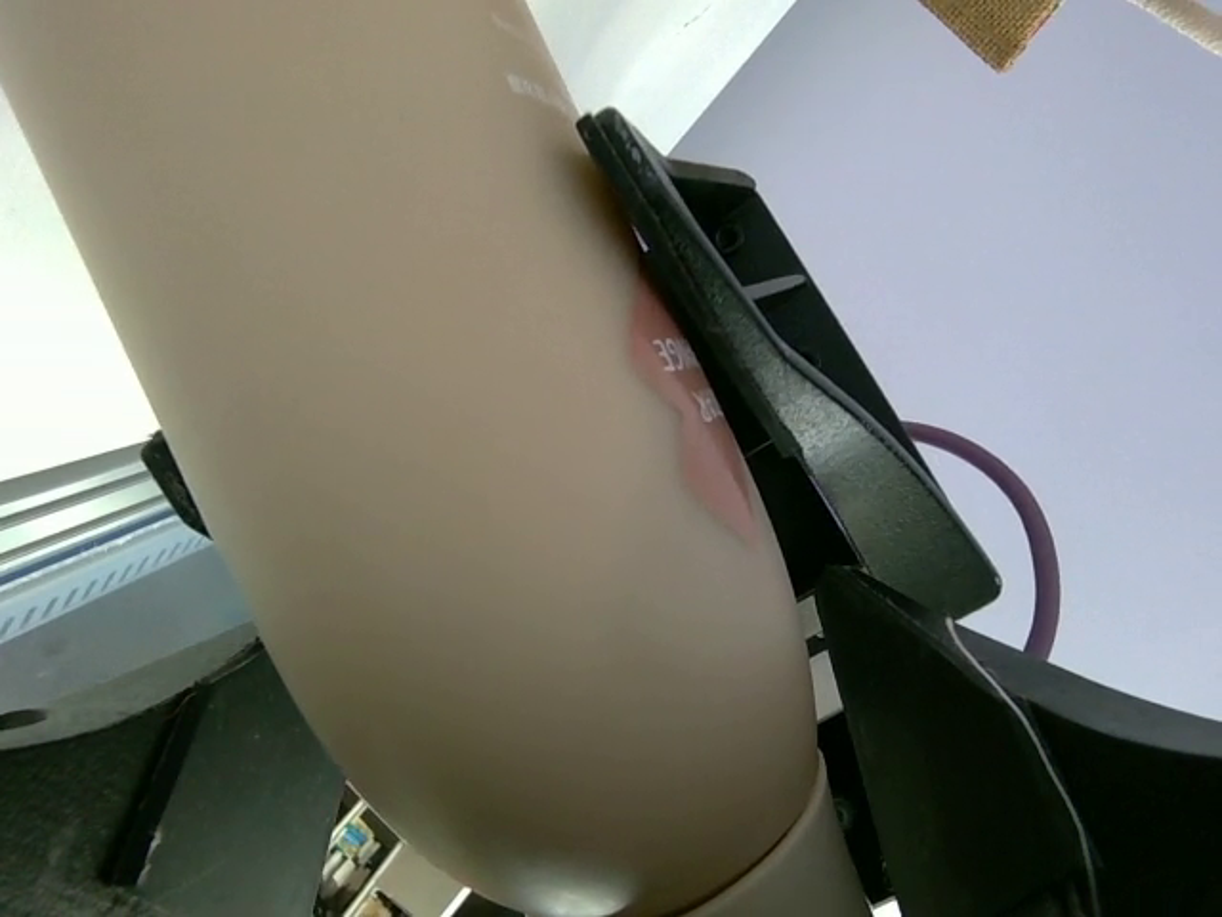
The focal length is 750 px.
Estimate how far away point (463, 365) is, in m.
0.076
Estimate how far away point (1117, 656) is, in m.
0.741
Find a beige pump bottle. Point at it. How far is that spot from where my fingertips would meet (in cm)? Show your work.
Where the fingertips would meet: pixel (604, 562), depth ~ 14.9 cm
Beige pump bottle: pixel (447, 430), depth ~ 7.5 cm
Ahead = object depth - fingertip depth = 7.5 - 14.9 = -7.4 cm
Right of the fingertips ~ -1.5 cm
Down from the fingertips ~ -2.3 cm
Total distance = sqrt(ahead**2 + right**2 + down**2) = sqrt((-7.4)**2 + (-1.5)**2 + (-2.3)**2) = 7.9 cm
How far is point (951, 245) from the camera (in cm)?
68.6
